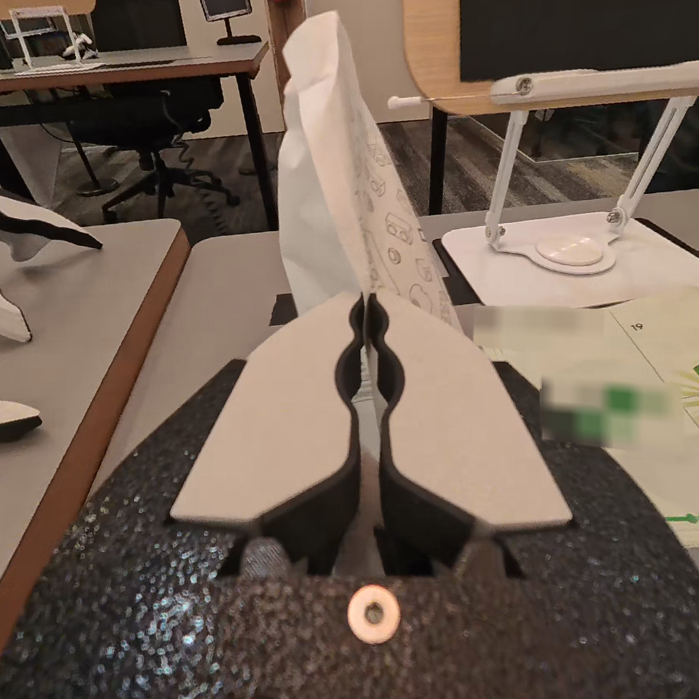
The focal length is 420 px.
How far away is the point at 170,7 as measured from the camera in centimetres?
192.2

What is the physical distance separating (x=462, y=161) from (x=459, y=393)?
2897 millimetres

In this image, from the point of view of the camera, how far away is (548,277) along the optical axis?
0.381 meters

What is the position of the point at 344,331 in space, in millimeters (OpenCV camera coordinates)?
(-1, -5, 105)

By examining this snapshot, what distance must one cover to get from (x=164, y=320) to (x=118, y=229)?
0.164 m

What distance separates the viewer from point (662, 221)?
0.455 m

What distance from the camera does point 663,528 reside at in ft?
0.206

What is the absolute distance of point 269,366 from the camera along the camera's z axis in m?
0.095

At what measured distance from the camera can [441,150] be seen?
141.9cm

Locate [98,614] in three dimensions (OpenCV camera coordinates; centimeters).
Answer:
(-3.1, 3.3, 5.7)

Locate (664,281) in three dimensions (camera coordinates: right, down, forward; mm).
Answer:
(286, -64, 362)

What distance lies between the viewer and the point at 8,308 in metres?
0.314

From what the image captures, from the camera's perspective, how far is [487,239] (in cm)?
42.0

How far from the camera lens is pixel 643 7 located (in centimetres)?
26.6
